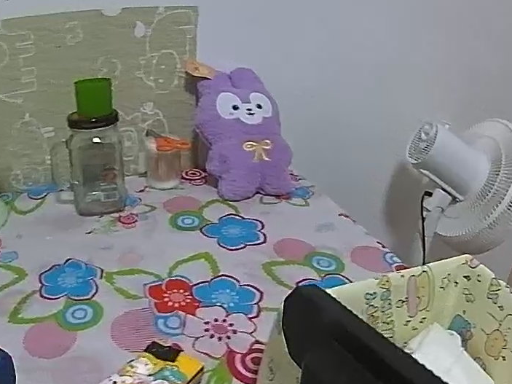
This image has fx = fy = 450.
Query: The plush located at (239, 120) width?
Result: 0.118 meters
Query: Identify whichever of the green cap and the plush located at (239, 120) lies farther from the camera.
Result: the plush
